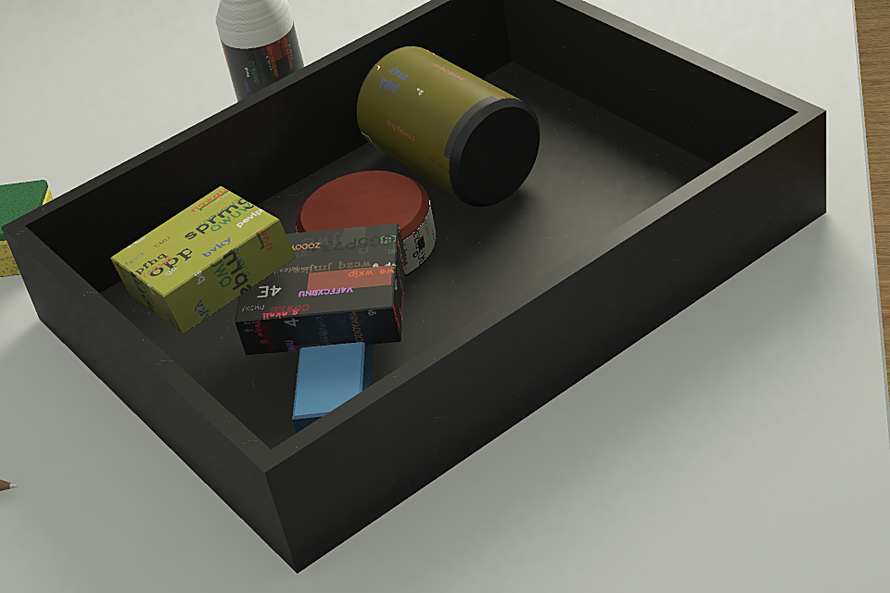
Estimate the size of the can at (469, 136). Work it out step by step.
Physical size ≈ 12.6 cm
Opposite edges: (368, 73), (529, 174)
Size in the image = sqrt((529 - 368)^2 + (174 - 73)^2) = 190 px
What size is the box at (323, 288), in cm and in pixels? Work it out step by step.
Physical size ≈ 9.5 cm
Opposite edges: (239, 296), (403, 282)
Size in the image = sqrt((403 - 239)^2 + (296 - 282)^2) = 165 px
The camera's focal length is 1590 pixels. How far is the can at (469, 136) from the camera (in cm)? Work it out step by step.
Distance from the camera = focal length * physical size / size in the image = 1590 * 12.6 / 190 = 105.4 cm
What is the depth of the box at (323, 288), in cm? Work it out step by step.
Distance from the camera = focal length * physical size / size in the image = 1590 * 9.5 / 165 = 91.5 cm
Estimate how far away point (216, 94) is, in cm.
120.2
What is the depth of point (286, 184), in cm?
108.5
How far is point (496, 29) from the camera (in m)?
1.143
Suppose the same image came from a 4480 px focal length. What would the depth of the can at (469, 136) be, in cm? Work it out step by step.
Distance from the camera = focal length * physical size / size in the image = 4480 * 12.6 / 190 = 297.1 cm
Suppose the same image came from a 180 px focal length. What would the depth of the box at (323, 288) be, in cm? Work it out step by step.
Distance from the camera = focal length * physical size / size in the image = 180 * 9.5 / 165 = 10.4 cm
